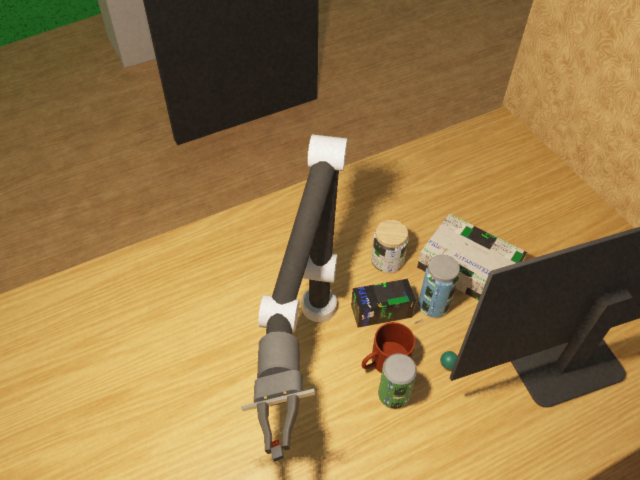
Question: Any idea how far the jar @ (389, 246) is from the monitor @ (557, 315)?
[A] 0.41 metres [B] 0.89 metres
Answer: A

Question: Any idea how far the point at (338, 234) is from the box @ (470, 253)?
[A] 0.50 metres [B] 0.33 metres [C] 0.21 metres
Answer: B

Question: Any idea how far the point at (258, 463) is from the point at (452, 287)?
[A] 0.54 metres [B] 0.35 metres
Answer: A

Question: Any idea how far the point at (534, 384) is from the point at (251, 148)?
[A] 1.74 metres [B] 3.33 metres
Answer: A

